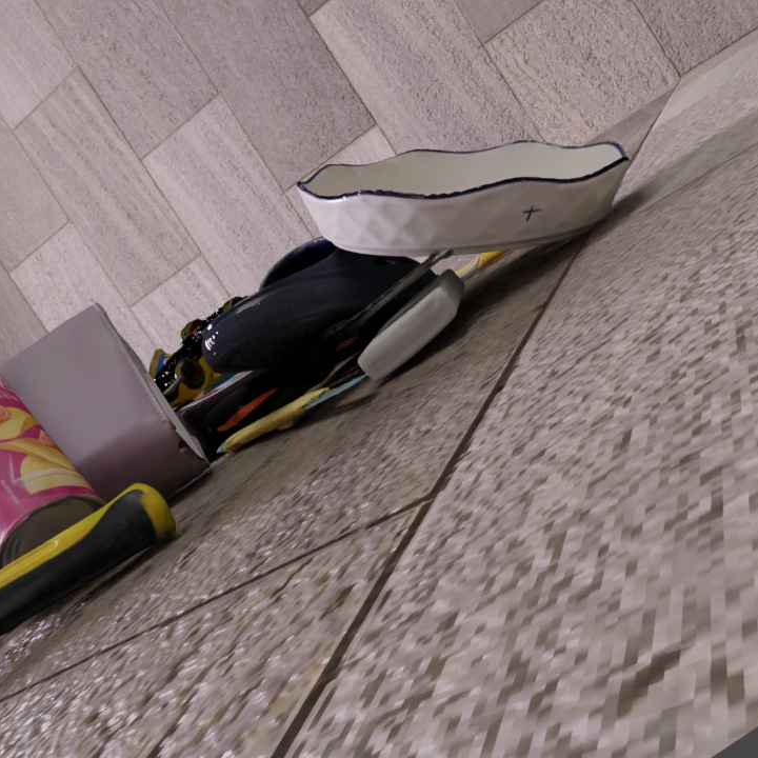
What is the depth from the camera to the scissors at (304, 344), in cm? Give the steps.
Edge pixels: (225, 431), (414, 261)
Physical size across the view ≈ 15.7 cm
Apparent size = √((414 - 225)² + (431 - 261)²) = 254 px
Focal length ≈ 970 px
Depth = focal length · physical size / apparent size = 970 · 15.7 / 254 = 60.0 cm
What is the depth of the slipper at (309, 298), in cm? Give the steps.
Edge pixels: (204, 356), (416, 261)
Physical size across the view ≈ 16.1 cm
Apparent size = √((416 - 204)² + (356 - 261)²) = 232 px
Depth = focal length · physical size / apparent size = 970 · 16.1 / 232 = 67.3 cm
